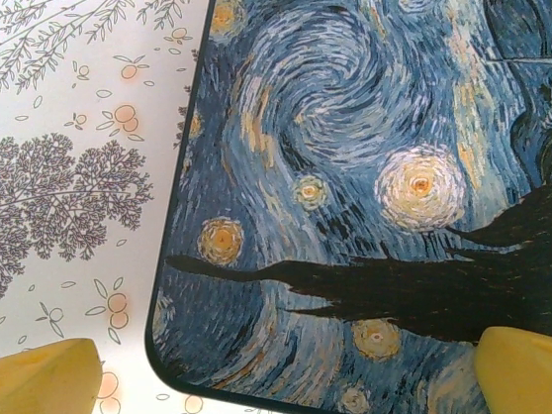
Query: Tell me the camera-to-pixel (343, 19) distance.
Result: 0.110 metres
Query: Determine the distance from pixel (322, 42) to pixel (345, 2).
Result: 0.014 metres
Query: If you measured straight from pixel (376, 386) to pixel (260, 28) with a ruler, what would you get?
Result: 0.102 metres
